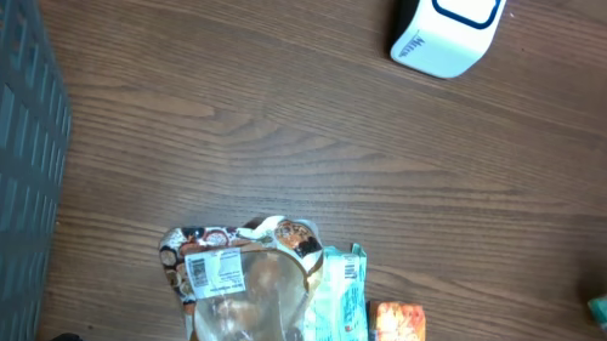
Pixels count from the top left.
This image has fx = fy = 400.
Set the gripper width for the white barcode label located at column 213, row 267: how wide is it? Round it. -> I'd say 5 cm.
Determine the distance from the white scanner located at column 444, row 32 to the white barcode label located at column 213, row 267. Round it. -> Somewhere around 32 cm.
